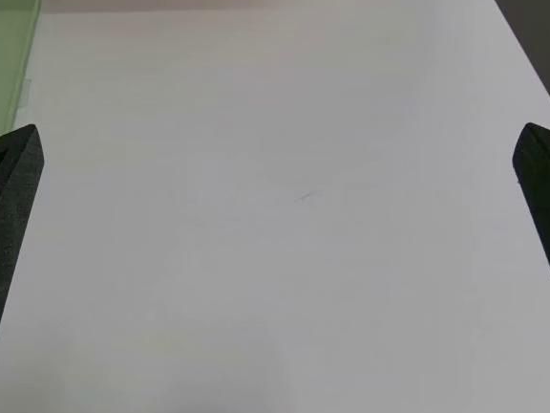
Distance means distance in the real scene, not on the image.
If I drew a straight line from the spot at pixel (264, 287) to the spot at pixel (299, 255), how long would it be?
3.1 centimeters

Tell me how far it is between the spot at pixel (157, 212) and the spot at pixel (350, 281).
12.6 centimeters

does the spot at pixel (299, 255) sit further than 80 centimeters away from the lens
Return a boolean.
False

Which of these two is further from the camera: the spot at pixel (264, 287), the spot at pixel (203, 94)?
The spot at pixel (203, 94)

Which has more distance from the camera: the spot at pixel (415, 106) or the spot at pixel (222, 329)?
The spot at pixel (415, 106)

